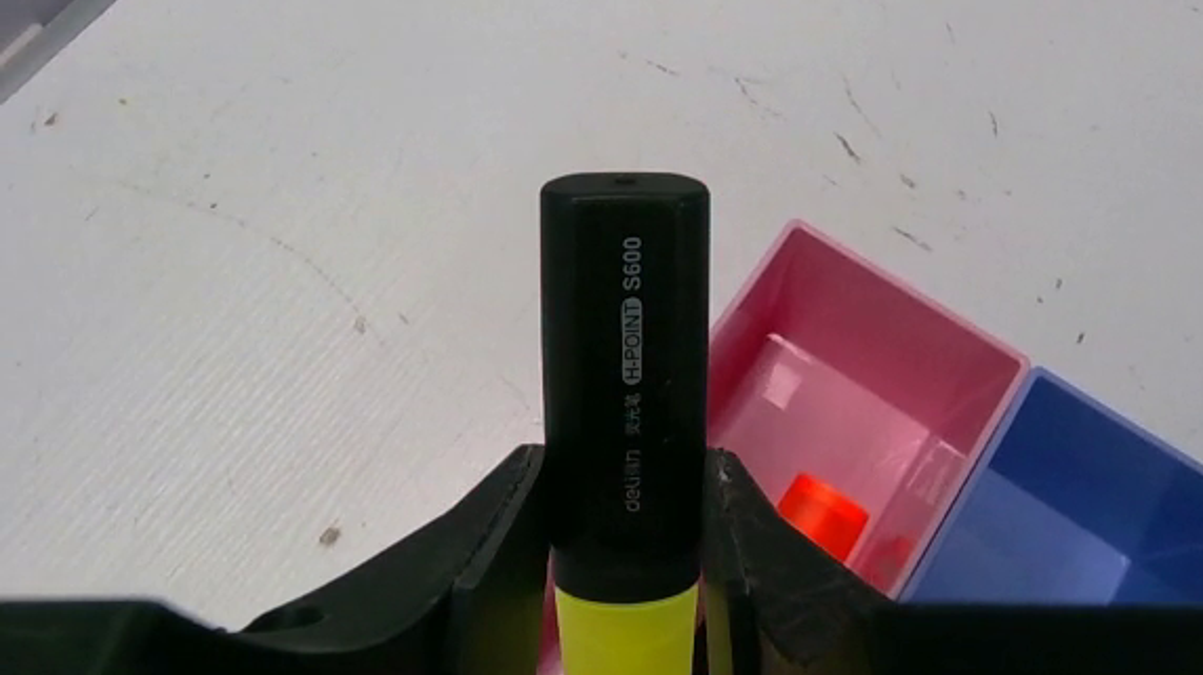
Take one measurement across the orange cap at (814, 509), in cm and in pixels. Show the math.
Actual size ≈ 2.6 cm
Edge pixels: (787, 490), (857, 539)
Size in pixels = √((857 − 787)² + (539 − 490)²) = 85 px
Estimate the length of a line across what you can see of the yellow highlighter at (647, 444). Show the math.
Actual size ≈ 2.6 cm
Edge pixels: (547, 444), (705, 444)
Size in pixels = 705 − 547 = 158 px
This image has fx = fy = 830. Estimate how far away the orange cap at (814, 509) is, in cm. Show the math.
Depth = focal length × actual size / size in pixels = 830 × 2.6 / 85 = 25.4 cm
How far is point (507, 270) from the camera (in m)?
0.30
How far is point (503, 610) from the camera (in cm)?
11.2
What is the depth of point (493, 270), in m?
0.30
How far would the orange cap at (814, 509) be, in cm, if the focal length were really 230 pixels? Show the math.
Depth = focal length × actual size / size in pixels = 230 × 2.6 / 85 = 7.0 cm
